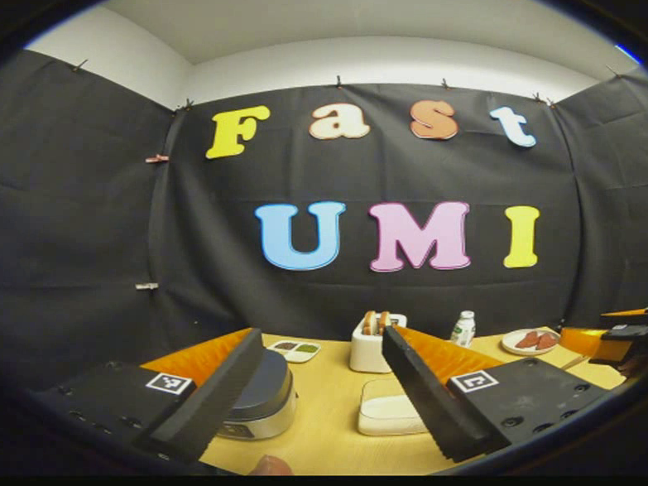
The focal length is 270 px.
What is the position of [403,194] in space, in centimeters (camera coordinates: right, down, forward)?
(28.4, -19.2, 89.7)

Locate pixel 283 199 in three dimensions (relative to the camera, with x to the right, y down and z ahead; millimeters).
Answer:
(-157, -191, 996)

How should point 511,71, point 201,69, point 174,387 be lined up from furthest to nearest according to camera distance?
point 201,69 → point 511,71 → point 174,387

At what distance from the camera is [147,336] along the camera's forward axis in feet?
3.13

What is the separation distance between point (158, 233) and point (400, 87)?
1.28 metres

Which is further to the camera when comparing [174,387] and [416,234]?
[416,234]

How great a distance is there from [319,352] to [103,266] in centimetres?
92.4

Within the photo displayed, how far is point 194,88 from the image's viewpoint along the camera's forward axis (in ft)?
4.03

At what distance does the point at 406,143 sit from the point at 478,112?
1.176ft

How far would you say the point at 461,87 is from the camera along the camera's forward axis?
791mm

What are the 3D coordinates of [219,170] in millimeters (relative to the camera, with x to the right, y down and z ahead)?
(-462, -359, 1057)

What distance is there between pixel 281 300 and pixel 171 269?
55.1cm

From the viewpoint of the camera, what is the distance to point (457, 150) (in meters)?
0.83

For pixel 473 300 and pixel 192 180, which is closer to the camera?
pixel 473 300

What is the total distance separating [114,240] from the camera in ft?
2.79

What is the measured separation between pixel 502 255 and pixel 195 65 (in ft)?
6.94

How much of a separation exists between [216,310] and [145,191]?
70.8 centimetres

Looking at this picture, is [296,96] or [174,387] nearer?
[174,387]

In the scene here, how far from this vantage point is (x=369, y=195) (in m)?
0.93

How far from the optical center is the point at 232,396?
0.09 meters

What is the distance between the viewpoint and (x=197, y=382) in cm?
7.7

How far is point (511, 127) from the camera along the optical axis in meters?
0.74

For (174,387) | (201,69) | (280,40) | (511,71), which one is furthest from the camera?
(201,69)
